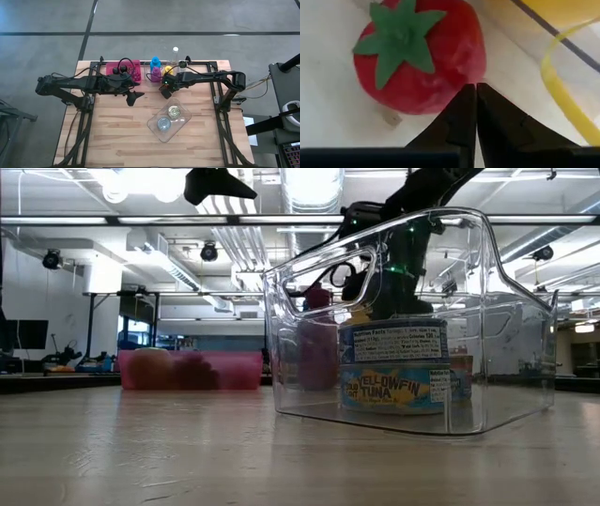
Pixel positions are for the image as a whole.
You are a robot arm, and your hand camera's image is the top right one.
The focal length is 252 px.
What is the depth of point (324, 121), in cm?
16.4
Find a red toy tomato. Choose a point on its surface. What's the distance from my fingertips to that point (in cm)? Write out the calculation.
Where the fingertips would meet: pixel (481, 97), depth ≈ 10.9 cm
Red toy tomato: pixel (420, 49), depth ≈ 10.6 cm
Forward = object depth - fingertip depth = 10.6 - 10.9 = -0.3 cm
Right of the fingertips ≈ -2.6 cm
Down from the fingertips ≈ -2.1 cm
Total distance = √(forward² + right² + down²) = √((-0.3)² + (-2.6)² + (-2.1)²) = 3.4 cm
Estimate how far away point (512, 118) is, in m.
0.073
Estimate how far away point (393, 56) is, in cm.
10.8
